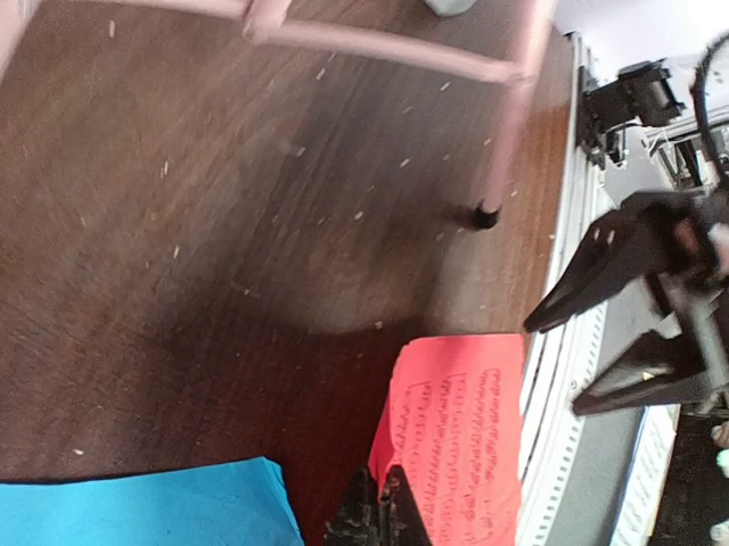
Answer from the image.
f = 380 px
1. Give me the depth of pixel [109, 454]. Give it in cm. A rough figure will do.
It's roughly 15 cm from the lens.
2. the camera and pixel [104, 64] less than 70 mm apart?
No
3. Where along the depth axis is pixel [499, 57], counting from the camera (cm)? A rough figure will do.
37 cm, roughly.
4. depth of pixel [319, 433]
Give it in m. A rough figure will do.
0.22 m, roughly.
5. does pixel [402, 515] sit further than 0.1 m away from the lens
No
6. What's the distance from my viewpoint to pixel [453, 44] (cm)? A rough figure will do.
33 cm or so.
